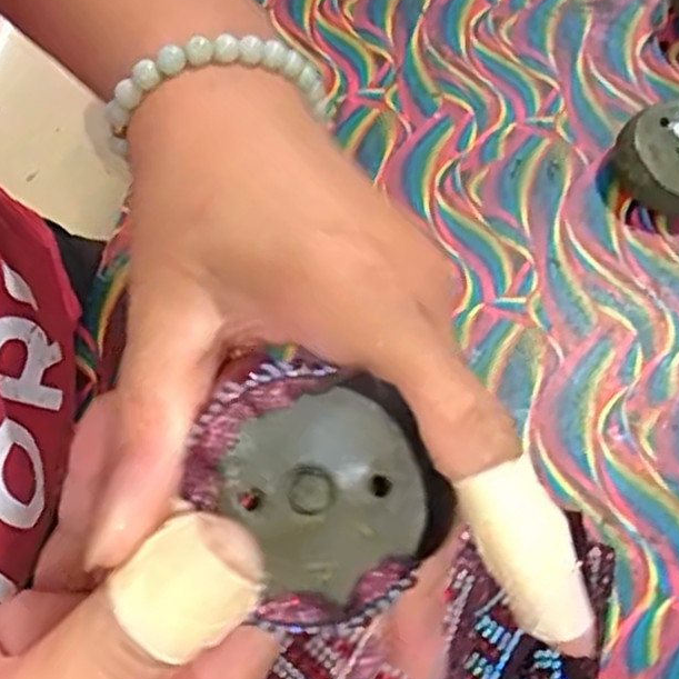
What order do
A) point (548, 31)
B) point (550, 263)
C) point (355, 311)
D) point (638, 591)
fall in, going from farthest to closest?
point (548, 31) → point (550, 263) → point (638, 591) → point (355, 311)

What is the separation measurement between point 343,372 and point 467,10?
325 mm

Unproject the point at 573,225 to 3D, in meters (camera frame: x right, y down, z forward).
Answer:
(0.102, -0.051, 0.391)

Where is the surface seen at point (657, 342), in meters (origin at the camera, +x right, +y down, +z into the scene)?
(0.127, 0.000, 0.369)

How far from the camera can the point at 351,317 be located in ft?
0.601

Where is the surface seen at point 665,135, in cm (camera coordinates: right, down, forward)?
(13.9, -8.9, 38.6)

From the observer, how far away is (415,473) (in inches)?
7.15

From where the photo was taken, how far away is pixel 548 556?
0.577 feet

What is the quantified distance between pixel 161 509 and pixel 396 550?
0.048 m

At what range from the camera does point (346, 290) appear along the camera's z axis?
0.185 meters

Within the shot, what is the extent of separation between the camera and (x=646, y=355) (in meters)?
0.368

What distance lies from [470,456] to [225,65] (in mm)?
119

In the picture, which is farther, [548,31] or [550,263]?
[548,31]

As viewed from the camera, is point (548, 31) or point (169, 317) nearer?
point (169, 317)

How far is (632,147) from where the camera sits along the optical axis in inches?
15.10

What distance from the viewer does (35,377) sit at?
0.989 feet

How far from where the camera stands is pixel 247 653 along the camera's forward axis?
19.3 cm

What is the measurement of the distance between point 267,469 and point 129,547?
32 mm

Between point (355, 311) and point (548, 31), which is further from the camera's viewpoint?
point (548, 31)

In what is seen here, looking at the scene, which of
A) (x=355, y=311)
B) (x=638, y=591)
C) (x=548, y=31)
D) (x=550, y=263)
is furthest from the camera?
(x=548, y=31)

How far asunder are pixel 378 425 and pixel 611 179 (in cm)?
25.9

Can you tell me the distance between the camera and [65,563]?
0.743 ft

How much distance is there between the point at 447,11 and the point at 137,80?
0.271m
